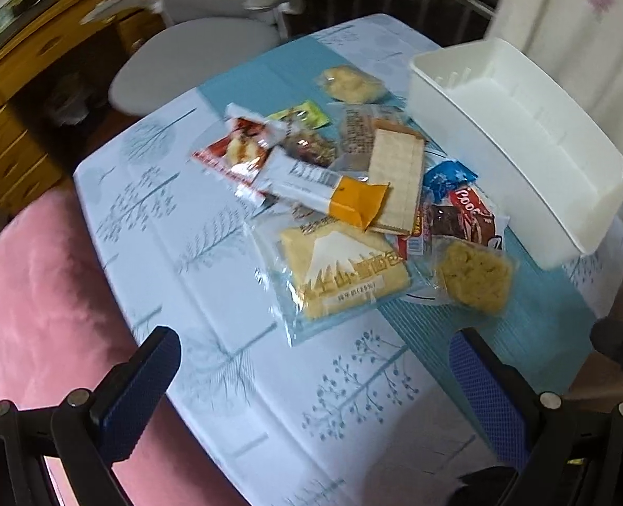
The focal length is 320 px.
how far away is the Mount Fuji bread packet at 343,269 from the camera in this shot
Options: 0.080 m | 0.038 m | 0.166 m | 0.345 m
0.345 m
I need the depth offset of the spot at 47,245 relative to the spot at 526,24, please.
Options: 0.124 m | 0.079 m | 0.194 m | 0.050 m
0.194 m
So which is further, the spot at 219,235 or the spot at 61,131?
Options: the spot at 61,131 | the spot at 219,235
the spot at 61,131
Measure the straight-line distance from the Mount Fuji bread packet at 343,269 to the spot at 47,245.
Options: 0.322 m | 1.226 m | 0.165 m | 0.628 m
0.628 m
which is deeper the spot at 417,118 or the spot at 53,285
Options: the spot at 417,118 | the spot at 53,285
the spot at 53,285
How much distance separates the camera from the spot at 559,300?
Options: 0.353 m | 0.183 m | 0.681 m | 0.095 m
0.353 m
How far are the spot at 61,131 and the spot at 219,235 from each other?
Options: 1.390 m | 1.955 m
1.390 m
